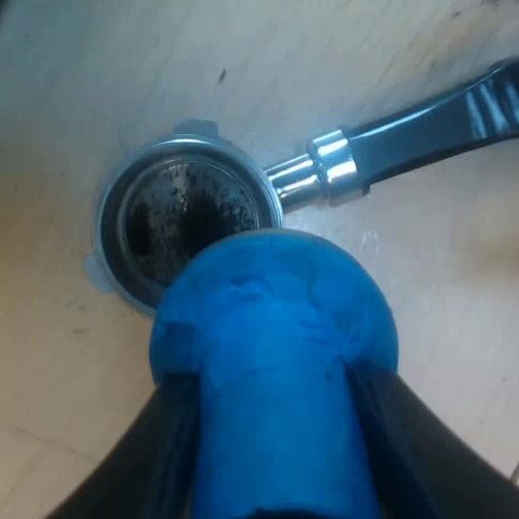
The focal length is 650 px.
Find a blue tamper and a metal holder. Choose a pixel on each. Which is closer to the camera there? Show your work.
Blue tamper: pixel (271, 324), depth ≈ 11.1 cm
Metal holder: pixel (185, 222), depth ≈ 22.2 cm
Depths: 11.1 < 22.2
Closer to the camera: blue tamper
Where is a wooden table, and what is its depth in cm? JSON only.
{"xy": [23, 357], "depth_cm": 24.0}
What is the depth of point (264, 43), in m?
0.242
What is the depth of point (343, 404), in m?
0.100
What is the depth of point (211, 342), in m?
0.112
